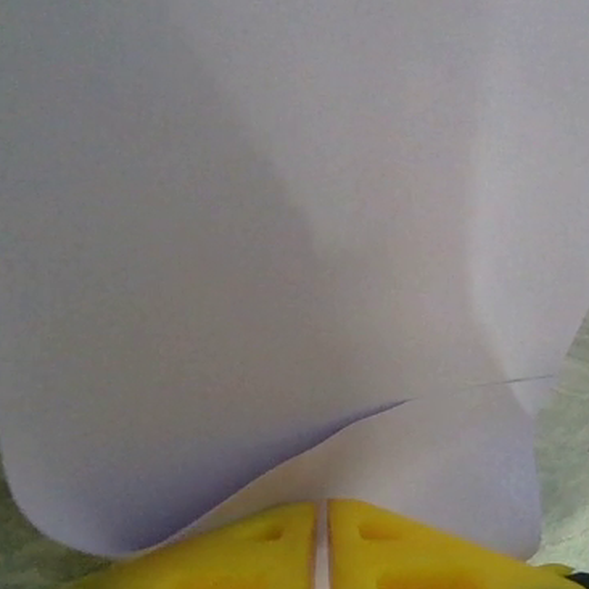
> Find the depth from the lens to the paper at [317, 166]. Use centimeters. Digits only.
6.4
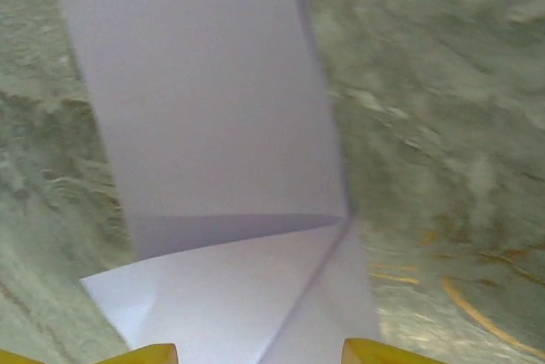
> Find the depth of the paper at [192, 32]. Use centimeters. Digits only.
13.9
